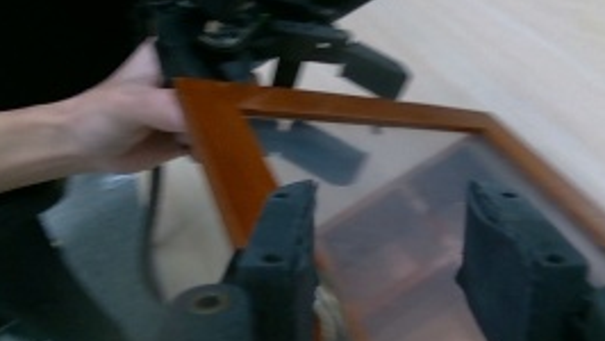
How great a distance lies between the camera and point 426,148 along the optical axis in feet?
0.832

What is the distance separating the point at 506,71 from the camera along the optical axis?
406mm

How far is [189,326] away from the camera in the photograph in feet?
0.213

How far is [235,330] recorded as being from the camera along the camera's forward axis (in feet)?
0.208

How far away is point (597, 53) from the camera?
0.379 meters

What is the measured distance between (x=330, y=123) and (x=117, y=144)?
13.9cm

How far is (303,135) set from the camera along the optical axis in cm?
22.3

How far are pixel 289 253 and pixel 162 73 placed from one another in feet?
0.679

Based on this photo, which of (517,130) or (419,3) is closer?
(517,130)

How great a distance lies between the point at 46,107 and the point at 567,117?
1.181 feet

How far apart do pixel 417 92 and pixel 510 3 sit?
134 millimetres

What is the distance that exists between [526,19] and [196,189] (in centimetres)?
33.8

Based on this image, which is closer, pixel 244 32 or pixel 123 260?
pixel 244 32

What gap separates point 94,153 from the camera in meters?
0.316

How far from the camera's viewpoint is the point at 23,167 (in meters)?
0.343

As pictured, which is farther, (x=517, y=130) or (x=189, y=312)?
(x=517, y=130)

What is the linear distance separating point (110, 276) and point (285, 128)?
1444 millimetres

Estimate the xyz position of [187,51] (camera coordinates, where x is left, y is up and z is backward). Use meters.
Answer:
(0.056, 0.058, -0.251)

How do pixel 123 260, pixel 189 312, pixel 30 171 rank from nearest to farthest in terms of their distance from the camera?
pixel 189 312 < pixel 30 171 < pixel 123 260

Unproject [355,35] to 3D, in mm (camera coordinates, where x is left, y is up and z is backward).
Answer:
(-57, 142, -521)

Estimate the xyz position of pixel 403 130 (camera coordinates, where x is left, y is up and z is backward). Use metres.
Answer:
(-0.053, 0.021, -0.258)

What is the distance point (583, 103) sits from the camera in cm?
35.4

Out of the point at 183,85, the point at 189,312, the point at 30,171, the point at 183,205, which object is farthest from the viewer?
the point at 183,205
